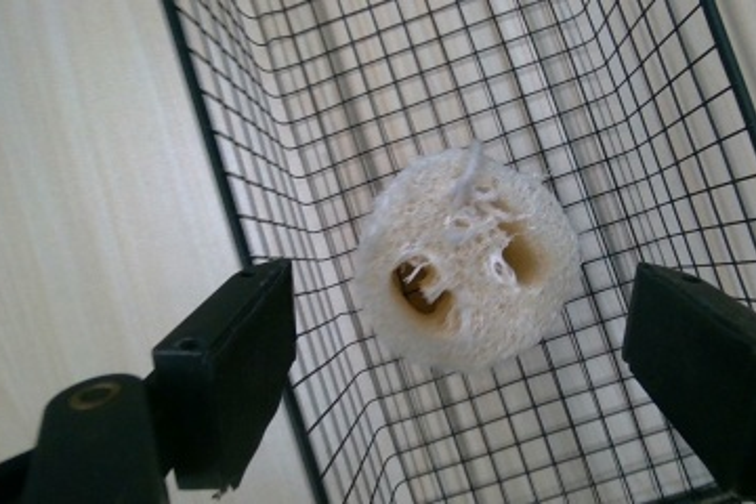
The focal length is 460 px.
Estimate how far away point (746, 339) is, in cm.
6.6
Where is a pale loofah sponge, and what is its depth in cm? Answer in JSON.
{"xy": [467, 267], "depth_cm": 12.4}
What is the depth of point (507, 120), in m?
0.20
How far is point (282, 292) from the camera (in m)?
0.09
